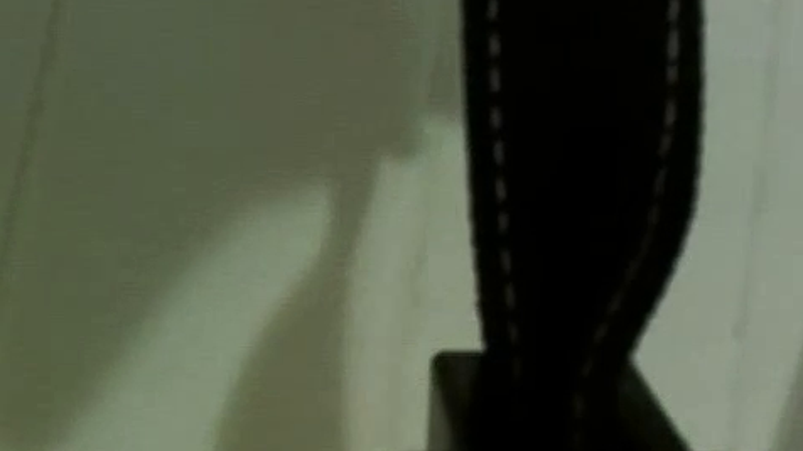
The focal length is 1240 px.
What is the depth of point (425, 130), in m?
0.27
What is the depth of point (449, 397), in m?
0.16
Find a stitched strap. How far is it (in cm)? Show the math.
Location: (582, 5)
Edge pixels: (466, 78), (700, 72)
Apparent span = sqrt((700 - 466)^2 + (78 - 72)^2) = 234 px
Physical span ≈ 2.6 cm
Depth = focal length * physical span / apparent span = 1240 * 2.6 / 234 = 13.8 cm
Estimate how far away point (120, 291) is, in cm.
24.6
